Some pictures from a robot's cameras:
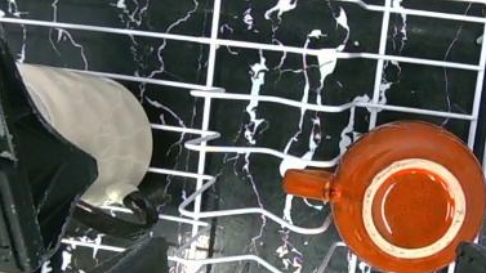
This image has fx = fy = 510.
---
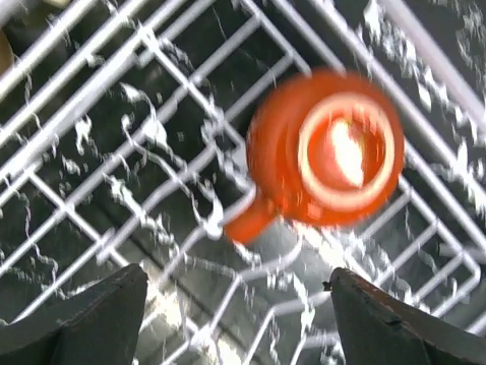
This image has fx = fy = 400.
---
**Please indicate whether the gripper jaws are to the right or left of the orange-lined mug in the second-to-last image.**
left

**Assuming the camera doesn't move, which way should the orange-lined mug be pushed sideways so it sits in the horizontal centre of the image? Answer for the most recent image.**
left

